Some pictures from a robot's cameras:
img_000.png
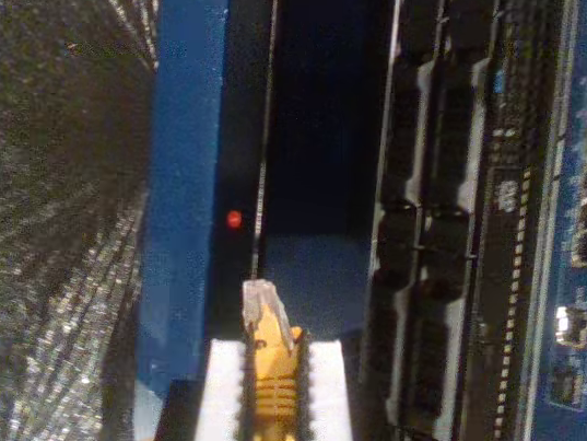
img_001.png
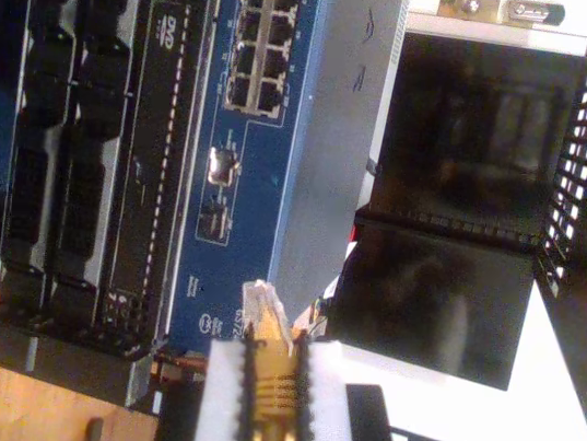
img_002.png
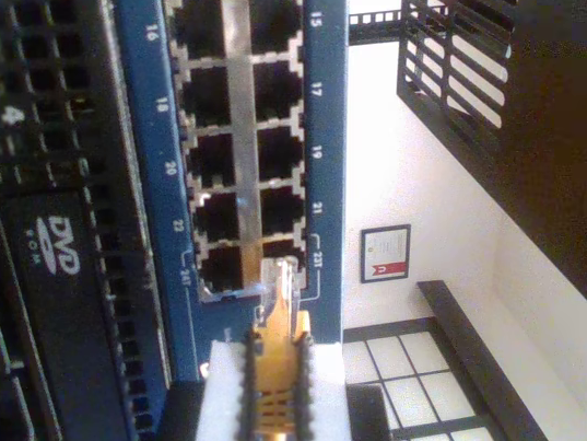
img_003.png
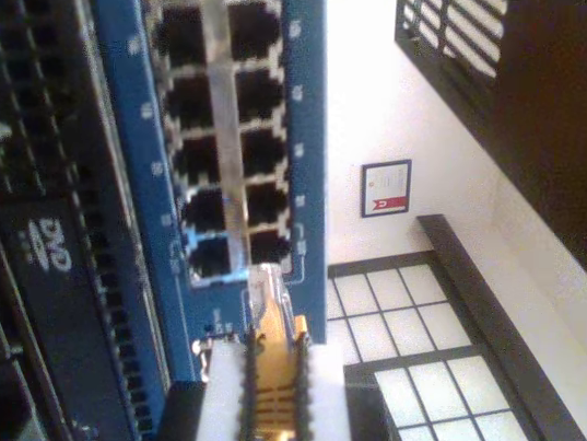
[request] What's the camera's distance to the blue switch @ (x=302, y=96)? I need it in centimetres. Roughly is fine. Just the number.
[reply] 14
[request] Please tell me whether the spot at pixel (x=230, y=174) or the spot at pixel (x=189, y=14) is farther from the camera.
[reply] spot at pixel (x=230, y=174)
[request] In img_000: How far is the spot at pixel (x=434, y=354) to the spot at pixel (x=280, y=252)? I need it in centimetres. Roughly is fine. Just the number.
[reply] 15
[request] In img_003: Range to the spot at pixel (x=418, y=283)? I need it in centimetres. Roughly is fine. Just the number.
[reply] 460
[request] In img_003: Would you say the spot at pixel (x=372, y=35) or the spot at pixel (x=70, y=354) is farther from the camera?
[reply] spot at pixel (x=372, y=35)
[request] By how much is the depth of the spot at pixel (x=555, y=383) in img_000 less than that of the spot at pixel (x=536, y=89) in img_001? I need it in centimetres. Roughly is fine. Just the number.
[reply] 210
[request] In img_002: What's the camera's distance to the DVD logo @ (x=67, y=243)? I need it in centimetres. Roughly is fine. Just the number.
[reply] 13
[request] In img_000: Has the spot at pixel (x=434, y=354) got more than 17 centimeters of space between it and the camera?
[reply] Yes.
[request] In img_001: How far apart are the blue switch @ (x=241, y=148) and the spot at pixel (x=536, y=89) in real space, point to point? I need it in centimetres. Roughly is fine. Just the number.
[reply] 232
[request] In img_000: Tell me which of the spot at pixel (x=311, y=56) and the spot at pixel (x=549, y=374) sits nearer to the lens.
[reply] spot at pixel (x=549, y=374)
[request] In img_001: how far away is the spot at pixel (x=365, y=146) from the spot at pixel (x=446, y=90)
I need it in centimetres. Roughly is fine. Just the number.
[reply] 209
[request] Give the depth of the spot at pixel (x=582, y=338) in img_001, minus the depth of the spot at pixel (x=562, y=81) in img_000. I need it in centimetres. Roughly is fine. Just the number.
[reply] 9
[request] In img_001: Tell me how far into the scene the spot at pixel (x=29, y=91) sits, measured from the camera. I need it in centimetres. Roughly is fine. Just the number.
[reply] 31
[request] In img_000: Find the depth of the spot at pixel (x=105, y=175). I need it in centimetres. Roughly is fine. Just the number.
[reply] 34
